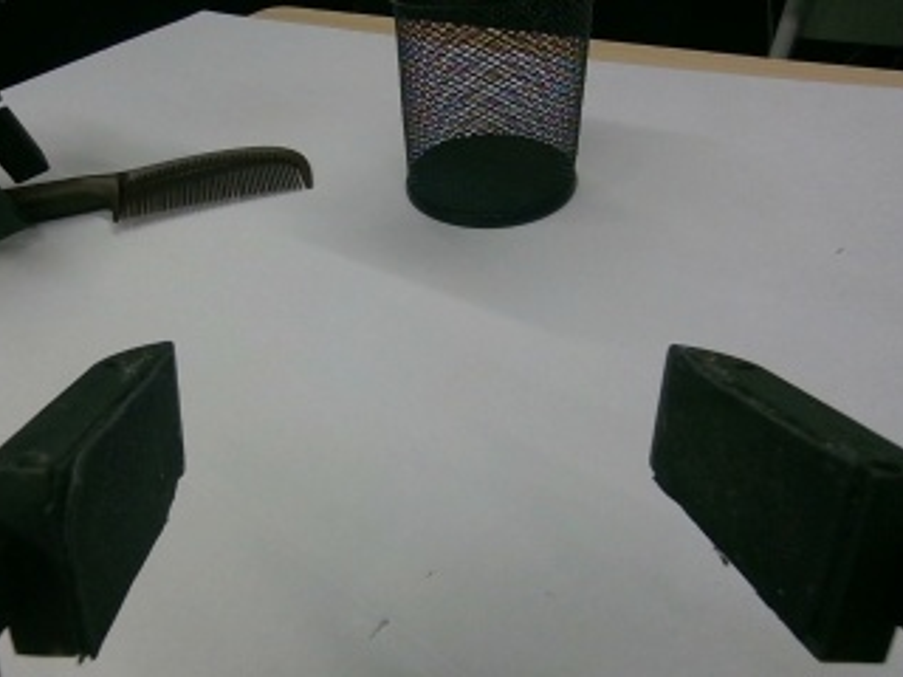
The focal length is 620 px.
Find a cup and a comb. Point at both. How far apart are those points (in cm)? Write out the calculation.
Cup: pixel (489, 52), depth ≈ 22.8 cm
Comb: pixel (196, 181), depth ≈ 33.0 cm
Difference across the image ≈ 13.9 cm
Depth difference = 33.0 − 22.8 = 10.2 cm
Total distance = √(difference across the image² + depth difference²) = √(13.9² + 10.2²) = 17.2 cm
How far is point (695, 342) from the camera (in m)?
0.21
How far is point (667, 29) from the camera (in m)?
1.52
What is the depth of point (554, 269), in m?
0.25
